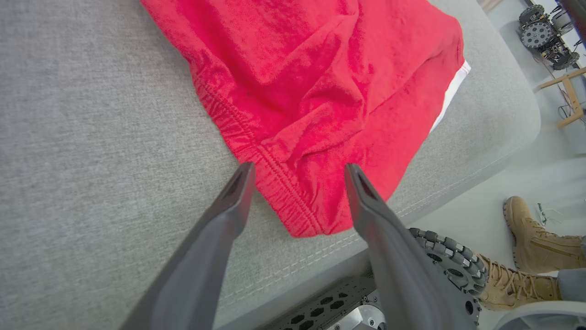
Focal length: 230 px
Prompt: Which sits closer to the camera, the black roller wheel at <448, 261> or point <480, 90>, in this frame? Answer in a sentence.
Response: Of the black roller wheel at <448, 261> and point <480, 90>, the camera is closer to point <480, 90>.

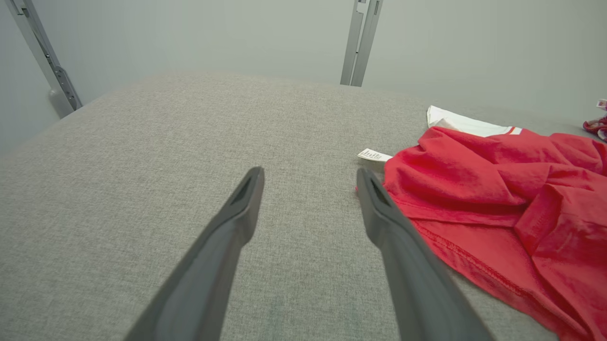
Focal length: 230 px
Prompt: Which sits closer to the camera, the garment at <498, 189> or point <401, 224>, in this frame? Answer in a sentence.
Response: Of the garment at <498, 189> and point <401, 224>, the camera is closer to point <401, 224>.

